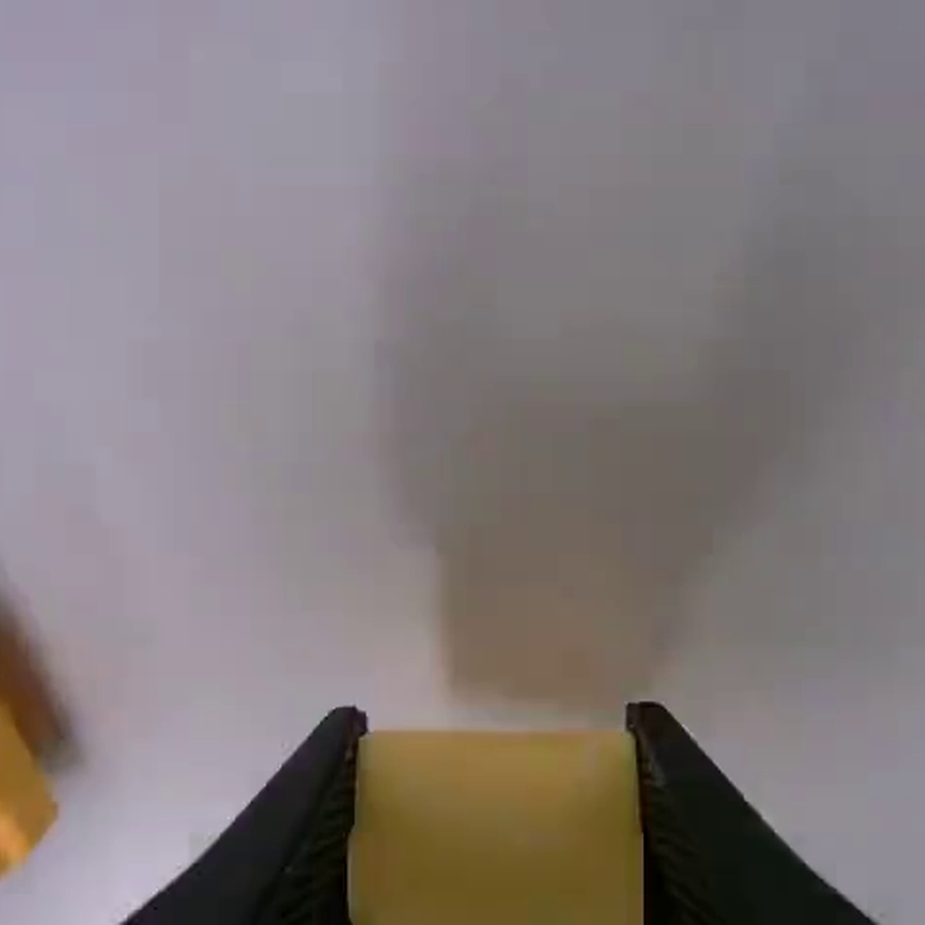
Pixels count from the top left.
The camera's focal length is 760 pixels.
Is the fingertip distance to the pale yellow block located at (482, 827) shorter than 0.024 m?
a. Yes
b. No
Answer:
a
